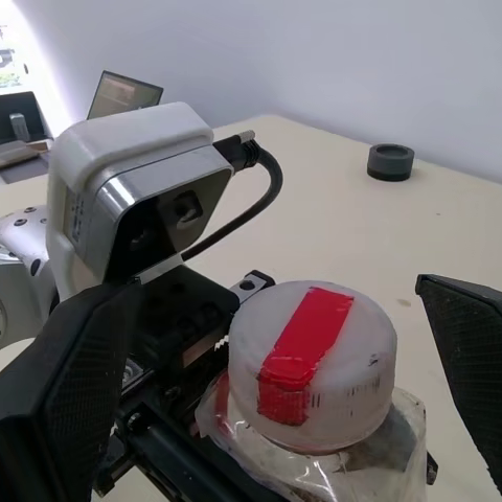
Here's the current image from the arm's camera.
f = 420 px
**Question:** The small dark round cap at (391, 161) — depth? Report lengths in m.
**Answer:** 0.58 m

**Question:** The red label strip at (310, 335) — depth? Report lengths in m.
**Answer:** 0.09 m

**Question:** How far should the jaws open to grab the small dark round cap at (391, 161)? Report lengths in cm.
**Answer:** 6 cm

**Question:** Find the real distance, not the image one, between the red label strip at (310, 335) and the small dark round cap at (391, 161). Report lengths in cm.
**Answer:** 55 cm

